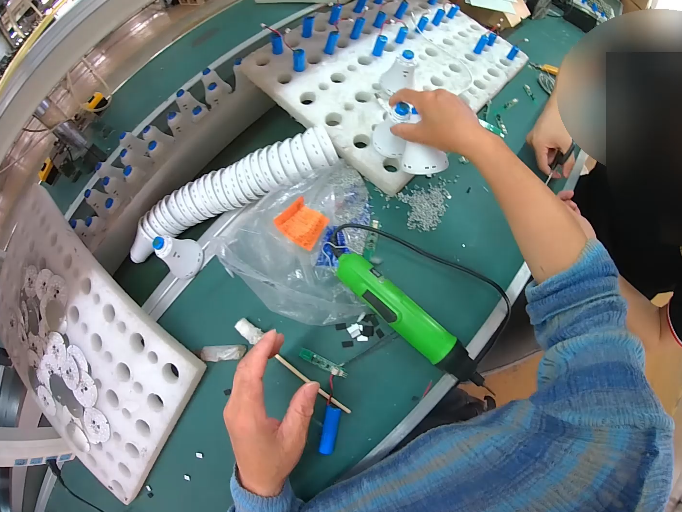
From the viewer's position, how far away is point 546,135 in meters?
0.37

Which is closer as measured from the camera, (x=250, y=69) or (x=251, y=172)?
(x=251, y=172)

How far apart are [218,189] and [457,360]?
400mm

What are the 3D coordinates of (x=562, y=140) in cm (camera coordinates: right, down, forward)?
(36.1, -18.9, 35.6)

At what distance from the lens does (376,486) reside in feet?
0.71

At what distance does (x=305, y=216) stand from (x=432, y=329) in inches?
8.31

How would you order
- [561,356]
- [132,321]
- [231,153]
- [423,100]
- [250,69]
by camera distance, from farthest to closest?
1. [231,153]
2. [250,69]
3. [132,321]
4. [423,100]
5. [561,356]

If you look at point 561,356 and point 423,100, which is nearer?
point 561,356

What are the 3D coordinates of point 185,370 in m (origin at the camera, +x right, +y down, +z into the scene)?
(-0.217, 0.158, 0.347)

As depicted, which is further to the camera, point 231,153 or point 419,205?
point 231,153

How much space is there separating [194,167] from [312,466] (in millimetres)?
529

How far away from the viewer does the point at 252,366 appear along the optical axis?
0.21 meters

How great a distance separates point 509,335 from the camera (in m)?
0.53

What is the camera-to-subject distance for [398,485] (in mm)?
204

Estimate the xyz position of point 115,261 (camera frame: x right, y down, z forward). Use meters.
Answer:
(-0.405, 0.011, 0.419)

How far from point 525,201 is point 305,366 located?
0.33m

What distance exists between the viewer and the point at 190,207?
41.3 centimetres

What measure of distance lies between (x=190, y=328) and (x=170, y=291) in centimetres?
7.5

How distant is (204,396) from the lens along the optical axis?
372mm

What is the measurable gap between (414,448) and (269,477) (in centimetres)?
14.7

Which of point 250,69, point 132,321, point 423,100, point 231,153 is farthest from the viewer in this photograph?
point 231,153

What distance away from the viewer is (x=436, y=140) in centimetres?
30.0

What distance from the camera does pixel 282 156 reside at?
0.38 metres
